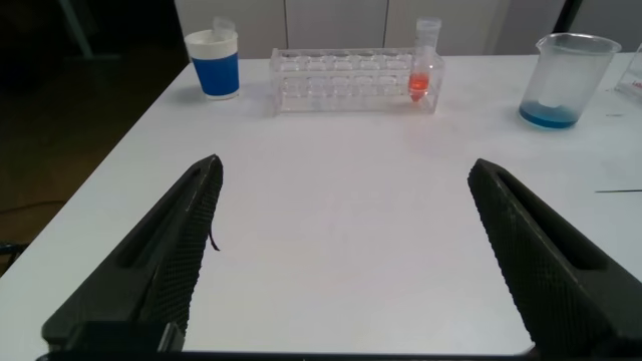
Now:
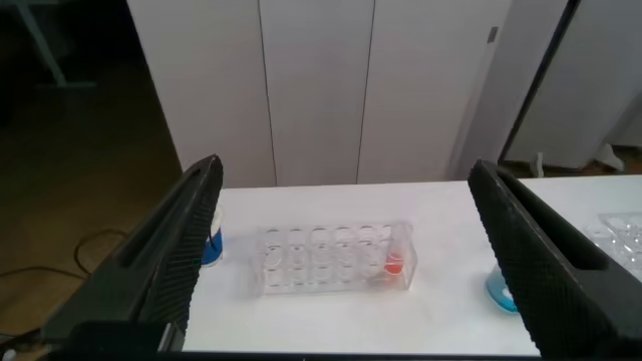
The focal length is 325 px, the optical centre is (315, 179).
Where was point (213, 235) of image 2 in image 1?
[230, 55]
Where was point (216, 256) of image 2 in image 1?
[232, 90]
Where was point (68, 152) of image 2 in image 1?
[92, 113]
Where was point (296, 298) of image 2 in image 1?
[314, 118]
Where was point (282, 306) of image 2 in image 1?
[299, 123]
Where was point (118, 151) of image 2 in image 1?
[140, 112]
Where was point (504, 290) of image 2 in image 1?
[538, 104]
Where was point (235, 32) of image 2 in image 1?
out of view
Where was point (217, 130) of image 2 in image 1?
hidden
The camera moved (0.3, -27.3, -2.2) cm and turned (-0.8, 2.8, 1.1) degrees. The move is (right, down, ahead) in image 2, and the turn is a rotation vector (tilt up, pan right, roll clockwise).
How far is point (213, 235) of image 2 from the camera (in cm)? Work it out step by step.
Match in image 1: (230, 55)
Lens distortion: small
Without the rotation = (230, 55) rotated by (0.8, -2.8, -1.1) degrees = (210, 50)
Parallax in y = 50 - 235 = -185 px
Pixels from centre = 50 - 179 = -129 px
Depth = (focal length · move down - pixels from centre · move ahead) / parallax = (325 · (-27.3) - (-129) · (-2.2)) / (-185) = (-8872.5 - 283.8) / (-185) = -9156.3 / (-185) = 49.5 cm
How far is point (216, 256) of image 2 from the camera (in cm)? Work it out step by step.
Match in image 1: (232, 90)
Lens distortion: small
Without the rotation = (232, 90) rotated by (0.8, -2.8, -1.1) degrees = (213, 86)
Parallax in y = 86 - 256 = -170 px
Pixels from centre = 86 - 179 = -93 px
Depth = (focal length · move down - pixels from centre · move ahead) / parallax = (325 · (-27.3) - (-93) · (-2.2)) / (-170) = (-8872.5 - 204.6) / (-170) = -9077.1 / (-170) = 53.4 cm
